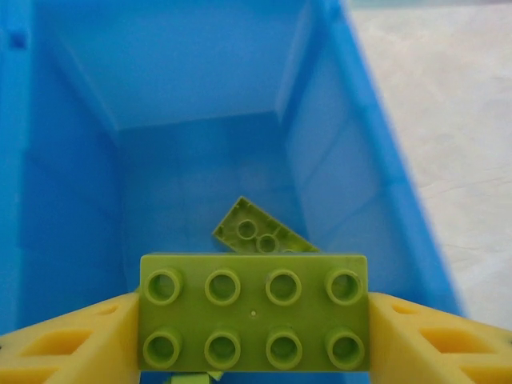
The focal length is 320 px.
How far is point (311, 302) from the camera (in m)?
0.084
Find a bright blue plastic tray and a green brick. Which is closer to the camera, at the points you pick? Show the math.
Bright blue plastic tray: pixel (150, 112), depth ≈ 22.5 cm
Green brick: pixel (238, 312), depth ≈ 8.3 cm
Compare the depths: 8.3 < 22.5
Answer: green brick
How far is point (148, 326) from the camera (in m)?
0.084
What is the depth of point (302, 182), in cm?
22.2
